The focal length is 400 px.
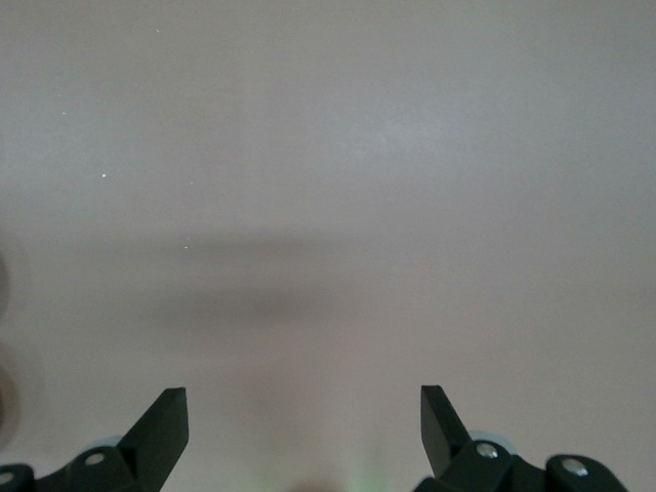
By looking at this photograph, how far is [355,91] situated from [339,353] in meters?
0.39

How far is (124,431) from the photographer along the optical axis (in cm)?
65.8

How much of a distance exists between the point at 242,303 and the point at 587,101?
58.2cm

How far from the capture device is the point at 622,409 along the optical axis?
63.1cm

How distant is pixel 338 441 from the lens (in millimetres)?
653

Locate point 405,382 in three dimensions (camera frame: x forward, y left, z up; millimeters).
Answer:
(632, -119, -216)

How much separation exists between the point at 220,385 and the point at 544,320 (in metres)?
0.52

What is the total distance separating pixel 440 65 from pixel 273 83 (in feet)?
0.77

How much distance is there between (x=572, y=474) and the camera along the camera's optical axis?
0.09 m

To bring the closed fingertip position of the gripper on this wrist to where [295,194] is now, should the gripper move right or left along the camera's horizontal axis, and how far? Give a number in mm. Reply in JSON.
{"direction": "left", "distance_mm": 41}

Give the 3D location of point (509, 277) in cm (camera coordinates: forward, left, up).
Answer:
(59.9, -27.2, -4.5)

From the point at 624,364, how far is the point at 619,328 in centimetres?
6.1

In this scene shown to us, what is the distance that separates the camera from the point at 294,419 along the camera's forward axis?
64.8cm

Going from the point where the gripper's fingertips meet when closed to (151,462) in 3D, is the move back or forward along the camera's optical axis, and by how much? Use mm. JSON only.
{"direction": "back", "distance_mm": 45}

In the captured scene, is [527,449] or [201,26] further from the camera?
[527,449]

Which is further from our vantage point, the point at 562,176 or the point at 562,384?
the point at 562,384

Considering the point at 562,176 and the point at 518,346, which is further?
the point at 518,346

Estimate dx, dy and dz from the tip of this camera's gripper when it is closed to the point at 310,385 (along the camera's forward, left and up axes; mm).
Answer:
(473, 22, -163)

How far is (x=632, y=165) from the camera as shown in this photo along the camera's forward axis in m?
0.57

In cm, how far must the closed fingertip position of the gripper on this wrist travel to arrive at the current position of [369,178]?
45.0

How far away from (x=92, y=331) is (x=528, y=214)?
2.293 feet

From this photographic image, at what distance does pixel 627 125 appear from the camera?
1.829ft

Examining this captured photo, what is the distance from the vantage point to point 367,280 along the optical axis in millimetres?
605

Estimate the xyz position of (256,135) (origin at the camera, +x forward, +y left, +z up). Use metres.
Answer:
(0.572, 0.107, 0.162)

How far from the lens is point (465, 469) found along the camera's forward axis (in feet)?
0.32
